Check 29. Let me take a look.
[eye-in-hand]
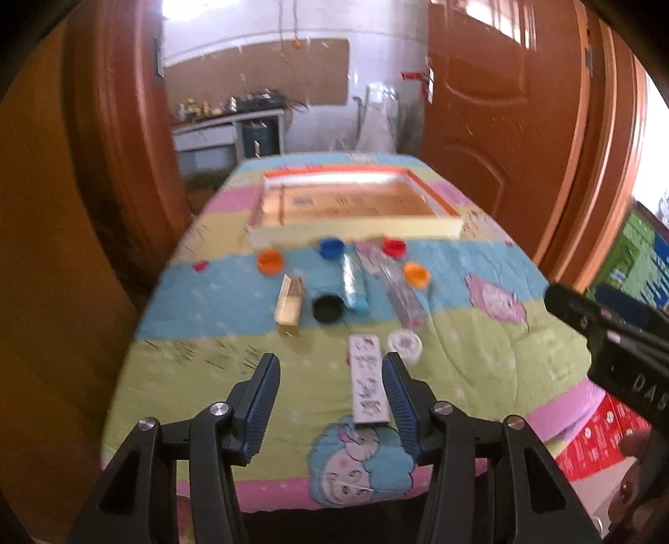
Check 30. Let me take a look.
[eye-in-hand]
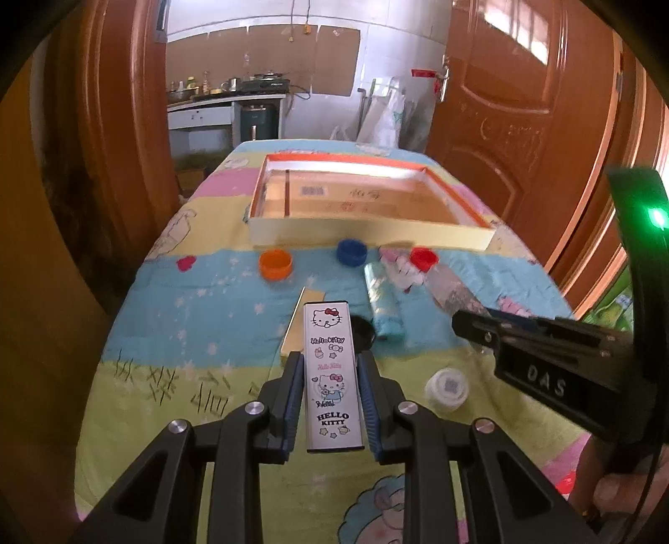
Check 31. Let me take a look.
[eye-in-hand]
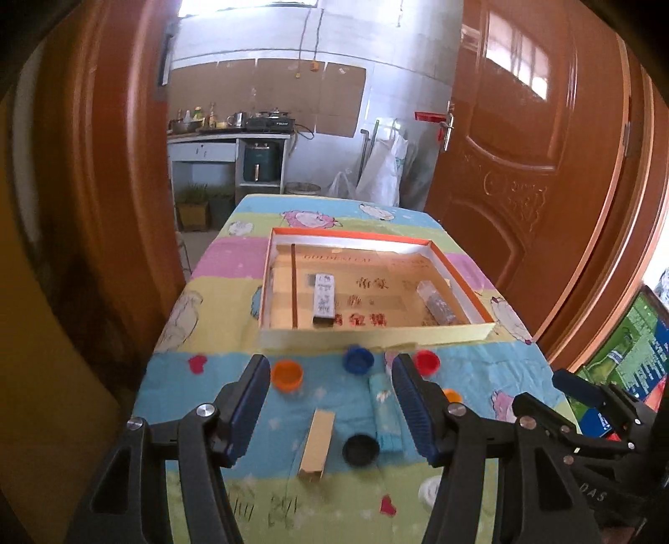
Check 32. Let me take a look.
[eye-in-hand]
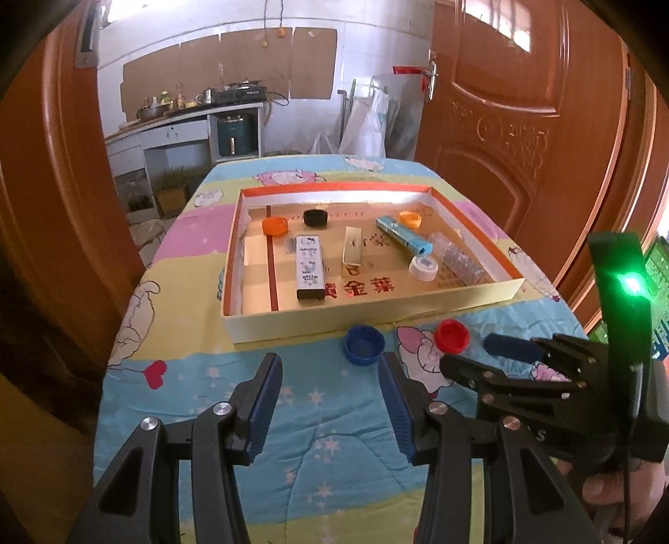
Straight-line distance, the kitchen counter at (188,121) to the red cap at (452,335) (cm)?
about 174.4 cm
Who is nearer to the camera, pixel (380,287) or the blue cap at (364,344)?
the blue cap at (364,344)
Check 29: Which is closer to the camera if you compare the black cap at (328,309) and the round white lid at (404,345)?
the round white lid
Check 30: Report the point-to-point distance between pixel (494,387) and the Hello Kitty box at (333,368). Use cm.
about 14.4 cm
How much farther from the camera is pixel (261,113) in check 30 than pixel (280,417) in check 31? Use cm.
119.8 cm
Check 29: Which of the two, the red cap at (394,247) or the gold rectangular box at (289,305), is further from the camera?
the red cap
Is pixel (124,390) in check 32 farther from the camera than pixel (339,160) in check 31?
no
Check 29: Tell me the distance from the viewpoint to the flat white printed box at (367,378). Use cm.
about 17.8 cm
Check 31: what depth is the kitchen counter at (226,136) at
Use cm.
about 132.1 cm
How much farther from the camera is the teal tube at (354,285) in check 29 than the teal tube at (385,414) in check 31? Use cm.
4.0 cm
